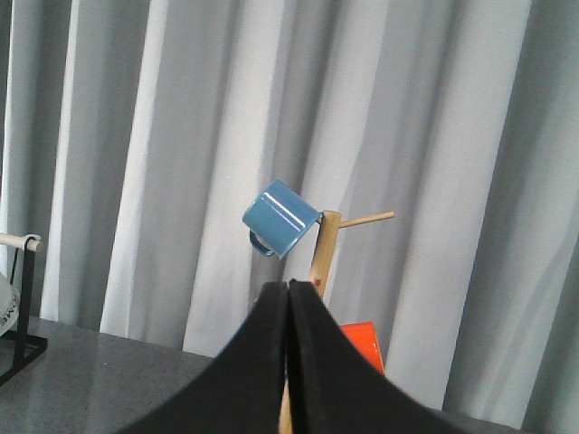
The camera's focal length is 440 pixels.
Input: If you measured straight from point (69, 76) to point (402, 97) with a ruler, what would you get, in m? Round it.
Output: Around 0.46 m, point to point.
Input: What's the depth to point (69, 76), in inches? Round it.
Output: Depth: 24 in.
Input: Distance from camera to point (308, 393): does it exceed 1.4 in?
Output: yes
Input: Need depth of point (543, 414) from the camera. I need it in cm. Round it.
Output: It's roughly 68 cm from the lens.
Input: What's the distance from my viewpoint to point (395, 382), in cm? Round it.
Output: 68 cm, roughly.
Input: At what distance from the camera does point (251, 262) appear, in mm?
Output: Depth: 666 mm.
